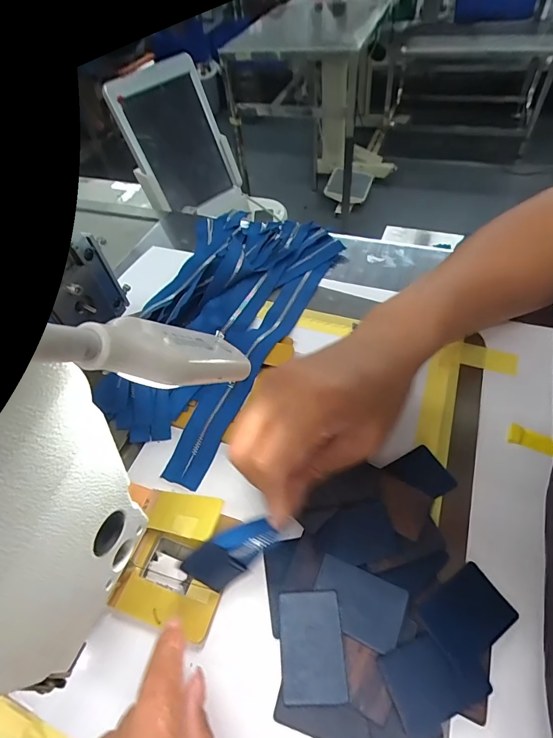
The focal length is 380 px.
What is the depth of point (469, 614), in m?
0.218
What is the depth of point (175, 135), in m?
0.586
